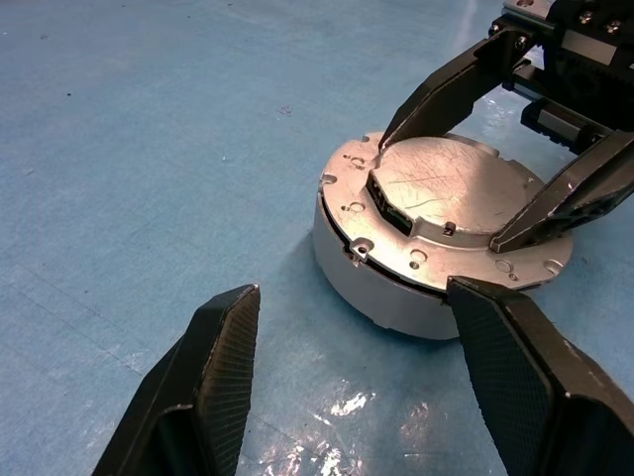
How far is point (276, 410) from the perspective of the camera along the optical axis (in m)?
0.117

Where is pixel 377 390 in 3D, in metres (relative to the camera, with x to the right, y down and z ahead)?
(0.020, 0.047, 0.125)

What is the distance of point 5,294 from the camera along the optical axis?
0.436 feet

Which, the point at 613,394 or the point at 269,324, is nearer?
the point at 613,394

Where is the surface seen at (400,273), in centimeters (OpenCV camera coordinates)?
(2.6, 0.9, 11.8)

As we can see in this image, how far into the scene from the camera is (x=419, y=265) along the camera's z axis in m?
0.121

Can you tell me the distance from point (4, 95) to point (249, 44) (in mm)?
165

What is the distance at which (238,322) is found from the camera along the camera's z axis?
0.288 feet

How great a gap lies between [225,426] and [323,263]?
0.080 meters

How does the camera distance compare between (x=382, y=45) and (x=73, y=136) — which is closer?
(x=73, y=136)

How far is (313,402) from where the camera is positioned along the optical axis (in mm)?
120

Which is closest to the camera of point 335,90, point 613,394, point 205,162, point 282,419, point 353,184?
point 613,394

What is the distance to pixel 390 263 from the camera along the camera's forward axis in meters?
0.120

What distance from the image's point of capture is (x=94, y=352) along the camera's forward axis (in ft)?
0.404

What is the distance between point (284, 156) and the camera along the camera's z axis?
0.205 meters

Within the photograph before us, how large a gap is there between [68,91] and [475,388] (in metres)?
0.259

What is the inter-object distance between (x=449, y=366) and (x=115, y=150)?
18.1cm
